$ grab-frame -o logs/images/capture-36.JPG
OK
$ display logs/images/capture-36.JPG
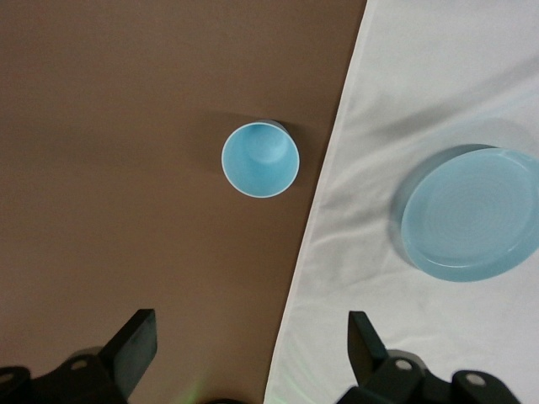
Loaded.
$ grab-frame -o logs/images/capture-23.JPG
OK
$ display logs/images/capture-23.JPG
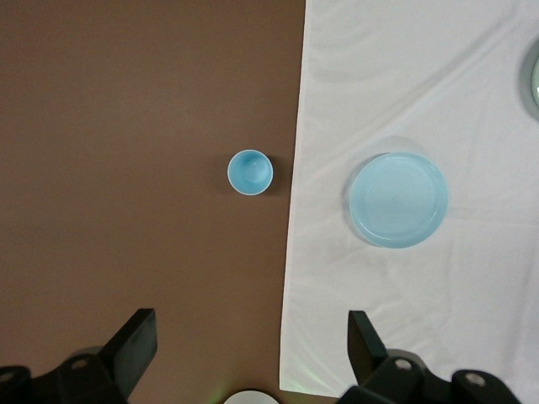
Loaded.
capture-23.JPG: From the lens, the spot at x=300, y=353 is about 69.3cm away.
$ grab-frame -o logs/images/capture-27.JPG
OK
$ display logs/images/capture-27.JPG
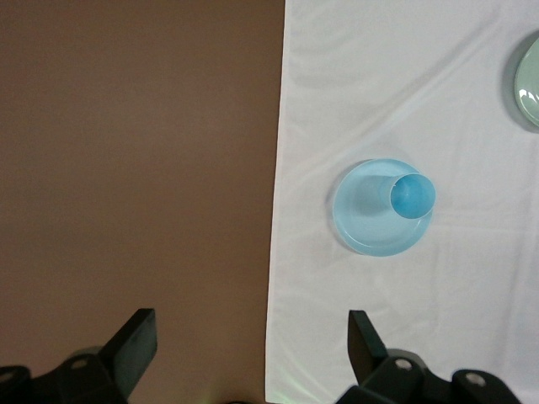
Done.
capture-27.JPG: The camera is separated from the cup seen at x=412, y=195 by 56.3cm.
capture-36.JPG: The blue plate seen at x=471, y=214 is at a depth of 42.1cm.
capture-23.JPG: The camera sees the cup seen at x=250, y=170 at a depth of 63.1cm.
